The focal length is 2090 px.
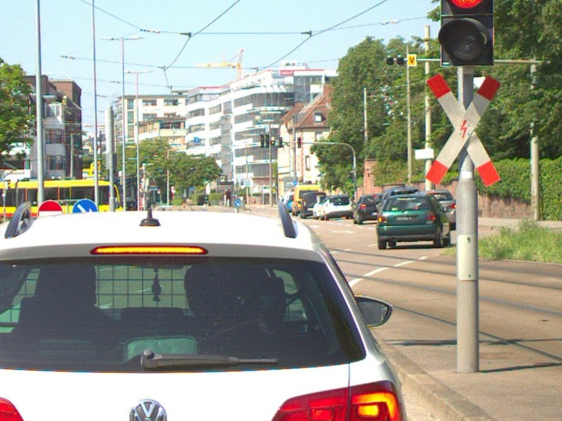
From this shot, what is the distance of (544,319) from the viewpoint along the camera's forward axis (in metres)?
22.4

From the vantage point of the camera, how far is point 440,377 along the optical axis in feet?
50.9

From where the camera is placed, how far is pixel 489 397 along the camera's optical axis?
45.7 ft

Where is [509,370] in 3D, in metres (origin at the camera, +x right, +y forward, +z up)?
(1.74, 15.94, -1.21)

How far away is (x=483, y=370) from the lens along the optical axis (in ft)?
50.6

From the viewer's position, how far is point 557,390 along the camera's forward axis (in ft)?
47.2

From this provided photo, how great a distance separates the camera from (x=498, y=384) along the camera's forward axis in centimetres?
1491

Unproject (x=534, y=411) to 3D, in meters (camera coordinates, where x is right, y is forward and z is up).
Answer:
(1.58, 13.07, -1.24)

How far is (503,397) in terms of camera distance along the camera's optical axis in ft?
45.6

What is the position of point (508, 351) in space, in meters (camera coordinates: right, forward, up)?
(1.96, 18.04, -1.21)

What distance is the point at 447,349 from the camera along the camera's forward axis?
17.8m

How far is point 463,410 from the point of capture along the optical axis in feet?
43.8
